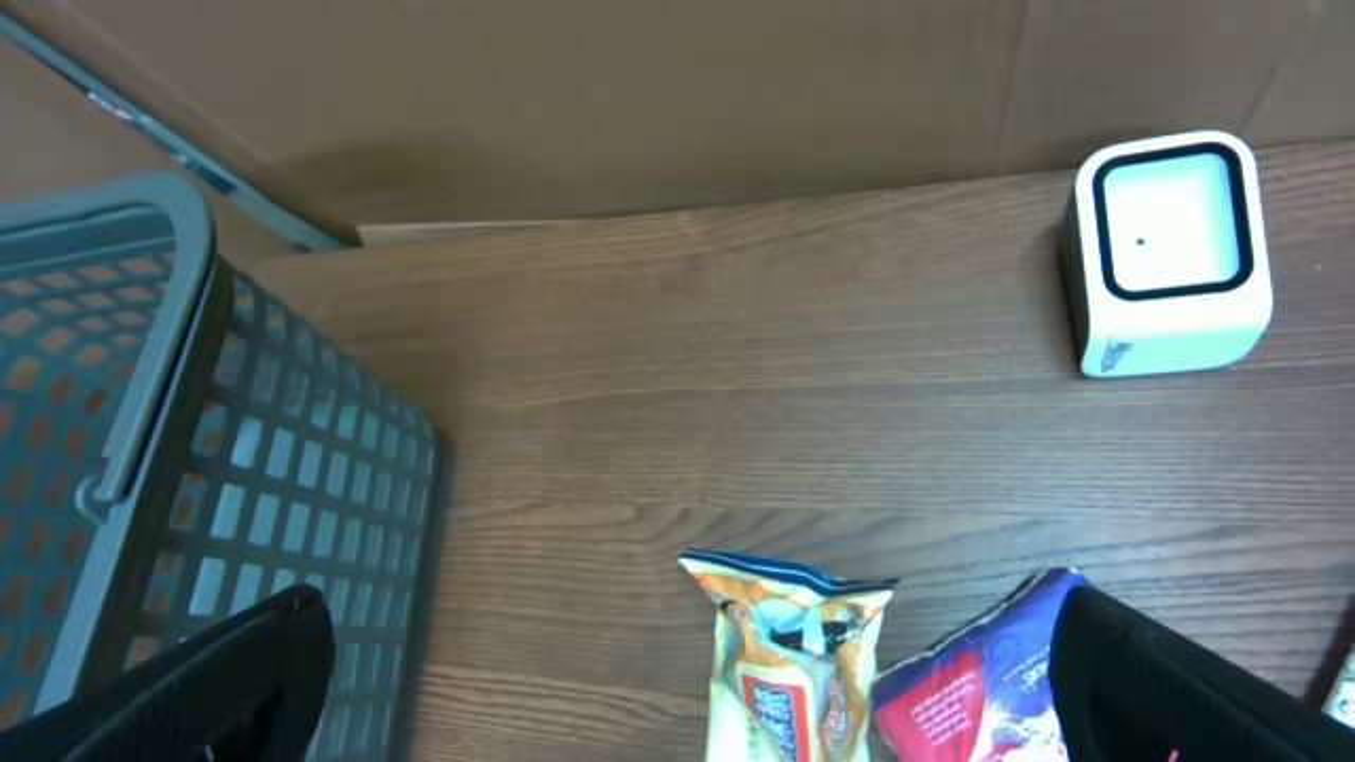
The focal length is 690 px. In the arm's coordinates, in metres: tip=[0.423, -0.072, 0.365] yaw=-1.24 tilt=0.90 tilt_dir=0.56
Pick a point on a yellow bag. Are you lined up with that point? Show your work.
Yellow bag: pixel (795, 657)
Where the gripper would land, going straight down: (833, 668)
Gap right in the image: about -0.020 m
Gap up in the image: about 0.005 m
Image right, in the arm's axes = (cos(yaw), sin(yaw)) = (cos(-1.24), sin(-1.24)) = (0.325, -0.946)
Image up, in the arm's axes = (-sin(yaw), cos(yaw)) = (0.946, 0.325)
Move = gap right * image right + gap up * image up = -0.020 * (0.325, -0.946) + 0.005 * (0.946, 0.325) = (-0.002, 0.021) m
New position = tip + move = (0.423, -0.072) + (-0.002, 0.021) = (0.421, -0.051) m
Distance to move = sqrt((-0.002)^2 + 0.021^2) = 0.021 m
Lined up (within 0.02 m)? 0.021 >= 0.02, so no
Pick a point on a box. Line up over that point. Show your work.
Box: pixel (1176, 255)
Where the gripper would land, going straight down: (833, 668)
Gap right in the image: about 0.206 m
Gap up in the image: about 0.215 m
Image right, in the arm's axes = (cos(yaw), sin(yaw)) = (cos(-1.24), sin(-1.24)) = (0.325, -0.946)
Image up, in the arm's axes = (-sin(yaw), cos(yaw)) = (0.946, 0.325)
Move = gap right * image right + gap up * image up = 0.206 * (0.325, -0.946) + 0.215 * (0.946, 0.325) = (0.270, -0.125) m
New position = tip + move = (0.423, -0.072) + (0.270, -0.125) = (0.693, -0.197) m
Distance to move = sqrt(0.270^2 + (-0.125)^2) = 0.298 m
Lined up before moving (within 0.02 m)? 0.298 >= 0.02, so no
